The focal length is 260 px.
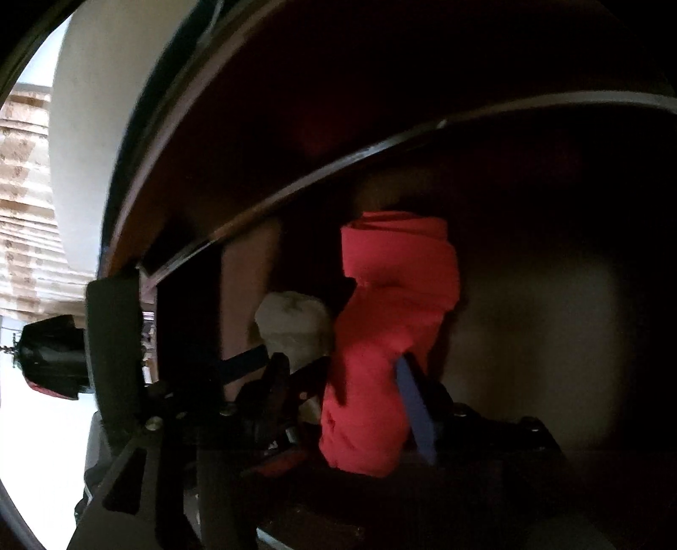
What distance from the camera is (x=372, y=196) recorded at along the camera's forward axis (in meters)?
0.201

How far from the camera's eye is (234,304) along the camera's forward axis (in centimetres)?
29.1

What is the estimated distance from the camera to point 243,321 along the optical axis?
10.93 inches

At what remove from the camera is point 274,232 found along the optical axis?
0.262 m

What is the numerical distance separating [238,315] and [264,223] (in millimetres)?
109

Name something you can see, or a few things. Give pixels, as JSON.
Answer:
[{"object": "long red roll", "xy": [394, 339]}]

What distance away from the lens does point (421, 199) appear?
7.05 inches

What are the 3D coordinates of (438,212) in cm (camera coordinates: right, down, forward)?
(7.0, -5.6, 17.2)

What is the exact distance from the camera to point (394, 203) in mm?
190

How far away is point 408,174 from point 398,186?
0.013 m

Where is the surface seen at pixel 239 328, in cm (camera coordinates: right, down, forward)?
(-11.7, 4.3, 28.2)

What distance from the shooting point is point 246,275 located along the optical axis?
0.283 m

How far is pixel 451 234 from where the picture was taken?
6.56 inches
